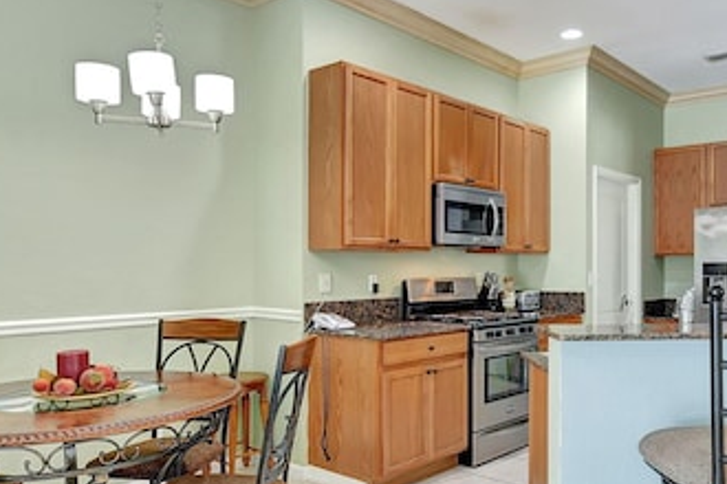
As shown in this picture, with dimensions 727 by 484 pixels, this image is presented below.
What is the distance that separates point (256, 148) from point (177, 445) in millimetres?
2333

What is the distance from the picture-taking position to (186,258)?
3.91 m

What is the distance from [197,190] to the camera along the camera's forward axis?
3.96 metres

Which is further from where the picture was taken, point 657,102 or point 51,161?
point 657,102

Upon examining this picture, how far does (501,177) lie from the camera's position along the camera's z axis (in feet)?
15.6

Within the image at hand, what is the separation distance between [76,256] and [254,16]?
1.84m

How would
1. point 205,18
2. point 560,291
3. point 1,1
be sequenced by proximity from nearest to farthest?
1. point 1,1
2. point 205,18
3. point 560,291

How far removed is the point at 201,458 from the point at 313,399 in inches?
42.6

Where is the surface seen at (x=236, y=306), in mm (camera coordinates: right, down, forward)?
(-751, 406, 4118)

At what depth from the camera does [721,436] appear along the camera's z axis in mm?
1313

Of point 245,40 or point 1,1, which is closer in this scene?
point 1,1

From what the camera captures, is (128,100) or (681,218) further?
(681,218)

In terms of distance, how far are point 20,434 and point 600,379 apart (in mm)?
1667

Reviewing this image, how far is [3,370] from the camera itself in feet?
10.8

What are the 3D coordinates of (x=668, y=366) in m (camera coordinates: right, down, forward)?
(0.95, 0.39, 1.86)

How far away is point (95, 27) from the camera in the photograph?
3617 mm

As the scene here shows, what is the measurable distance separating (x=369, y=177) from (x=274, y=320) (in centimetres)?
105

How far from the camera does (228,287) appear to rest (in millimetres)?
4087

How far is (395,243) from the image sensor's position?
13.1 feet

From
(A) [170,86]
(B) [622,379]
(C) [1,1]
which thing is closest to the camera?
(B) [622,379]

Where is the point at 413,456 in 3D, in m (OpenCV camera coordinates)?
(0.30, 1.23, 3.63)

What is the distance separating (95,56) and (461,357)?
2.63 metres

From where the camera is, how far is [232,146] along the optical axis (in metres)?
4.12
